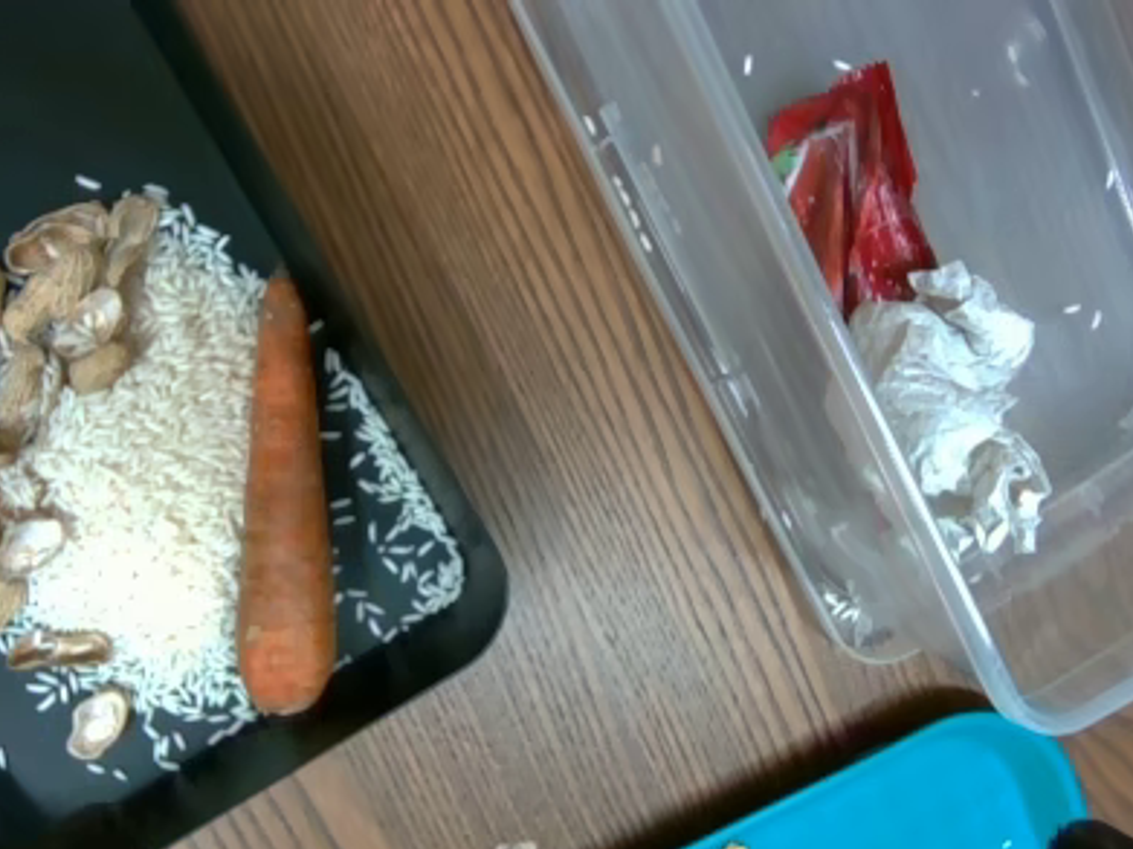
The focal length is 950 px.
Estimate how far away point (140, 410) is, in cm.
27.0
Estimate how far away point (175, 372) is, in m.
0.271
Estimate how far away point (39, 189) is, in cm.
26.4
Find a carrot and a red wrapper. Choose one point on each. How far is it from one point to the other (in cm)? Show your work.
Carrot: pixel (288, 583), depth ≈ 26.8 cm
Red wrapper: pixel (835, 131), depth ≈ 28.7 cm
Difference in the image plane ≈ 21.1 cm
Depth difference = 28.7 - 26.8 = 1.9 cm
Total distance = √(difference in the image plane² + depth difference²) = √(21.1² + 1.9²) = 21.2 cm
